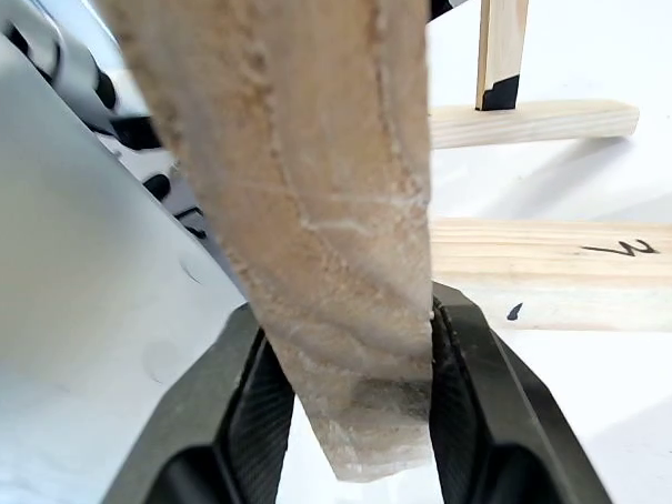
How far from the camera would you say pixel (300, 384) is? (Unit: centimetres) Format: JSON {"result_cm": 6.7}
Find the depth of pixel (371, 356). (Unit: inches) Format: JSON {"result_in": 2.5}
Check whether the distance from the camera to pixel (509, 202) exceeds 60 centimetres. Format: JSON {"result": false}
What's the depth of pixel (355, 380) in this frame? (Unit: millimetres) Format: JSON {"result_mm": 66}
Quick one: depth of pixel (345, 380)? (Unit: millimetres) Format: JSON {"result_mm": 66}
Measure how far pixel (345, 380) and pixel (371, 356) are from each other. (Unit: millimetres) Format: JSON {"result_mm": 8}
